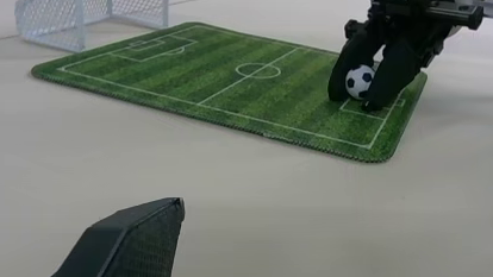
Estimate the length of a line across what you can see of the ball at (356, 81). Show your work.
Physical size ≈ 2.2 cm
Endpoints: (350, 95), (365, 65)
Size in the image = sqrt((365 - 350)^2 + (95 - 65)^2) = 34 px
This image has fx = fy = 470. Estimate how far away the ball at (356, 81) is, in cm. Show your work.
Depth = focal length * physical size / size in the image = 470 * 2.2 / 34 = 30.4 cm
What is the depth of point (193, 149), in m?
0.23
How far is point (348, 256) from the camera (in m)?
0.17
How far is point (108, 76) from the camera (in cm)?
29.4
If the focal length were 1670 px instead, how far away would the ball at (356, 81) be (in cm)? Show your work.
Depth = focal length * physical size / size in the image = 1670 * 2.2 / 34 = 108.1 cm
